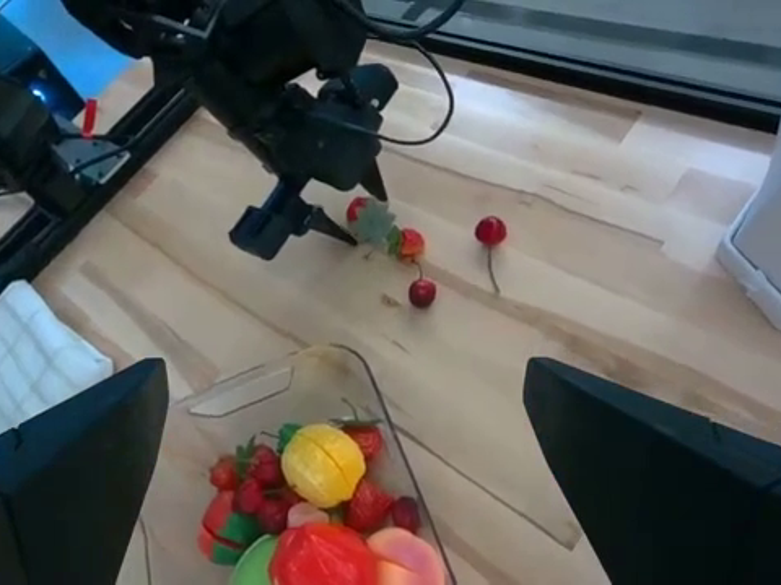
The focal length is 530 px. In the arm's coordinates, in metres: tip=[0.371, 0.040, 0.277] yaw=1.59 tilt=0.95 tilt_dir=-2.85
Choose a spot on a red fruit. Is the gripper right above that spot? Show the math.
Red fruit: pixel (370, 504)
Where the gripper would land: (483, 534)
Gap right in the picture: about -0.066 m
Gap up in the picture: about 0.016 m
Picture right, in the arm's axes = (cos(yaw), sin(yaw)) = (cos(1.59), sin(1.59)) = (-0.019, 1.000)
Picture up, in the arm's axes = (-sin(yaw), cos(yaw)) = (-1.000, -0.019)
Move = gap right * picture right + gap up * picture up = -0.066 * (-0.019, 1.000) + 0.016 * (-1.000, -0.019) = (-0.015, -0.066) m
Goal = tip + move = (0.371, 0.040) + (-0.015, -0.066) = (0.356, -0.026) m
Length of the move = sqrt((-0.015)^2 + (-0.066)^2) = 0.068 m
Lined up (within 0.02 m)? 0.068 >= 0.02, so no
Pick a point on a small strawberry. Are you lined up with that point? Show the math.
Small strawberry: pixel (251, 493)
Where the gripper would land: (483, 534)
Gap right in the picture: about -0.142 m
Gap up in the picture: about 0.025 m
Picture right, in the arm's axes = (cos(yaw), sin(yaw)) = (cos(1.59), sin(1.59)) = (-0.019, 1.000)
Picture up, in the arm's axes = (-sin(yaw), cos(yaw)) = (-1.000, -0.019)
Move = gap right * picture right + gap up * picture up = -0.142 * (-0.019, 1.000) + 0.025 * (-1.000, -0.019) = (-0.022, -0.142) m
Goal = tip + move = (0.371, 0.040) + (-0.022, -0.142) = (0.349, -0.102) m
Length of the move = sqrt((-0.022)^2 + (-0.142)^2) = 0.144 m
Lined up (within 0.02 m)? 0.144 >= 0.02, so no
